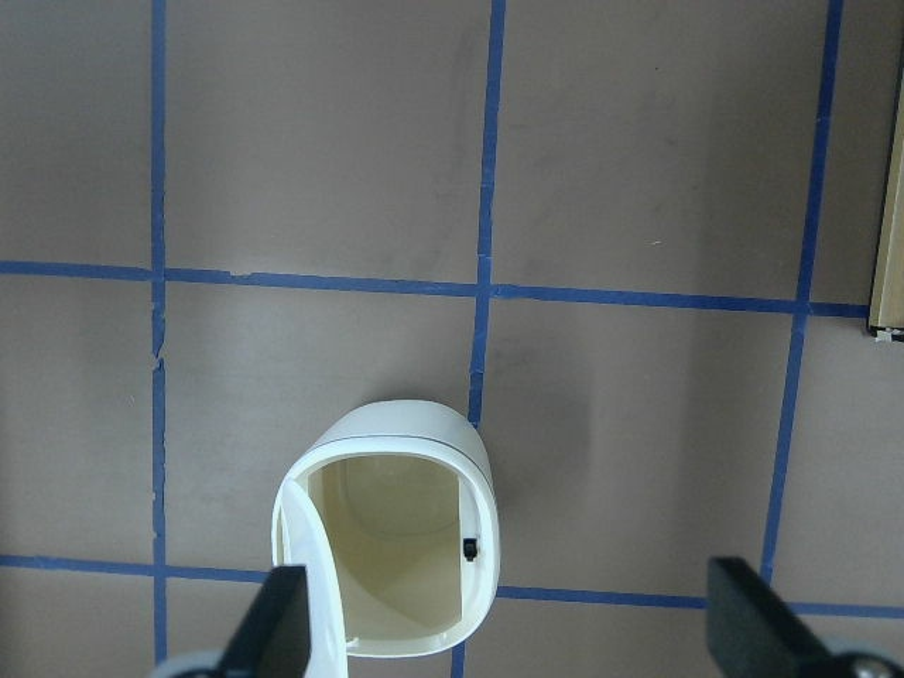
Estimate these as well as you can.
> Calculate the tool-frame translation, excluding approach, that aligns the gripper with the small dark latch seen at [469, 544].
It's 0.005 metres to the left and 0.076 metres down in the gripper's frame.
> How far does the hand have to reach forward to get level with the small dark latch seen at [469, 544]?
Around 0.202 metres to go.
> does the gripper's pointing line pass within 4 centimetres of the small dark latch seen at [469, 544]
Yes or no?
No.
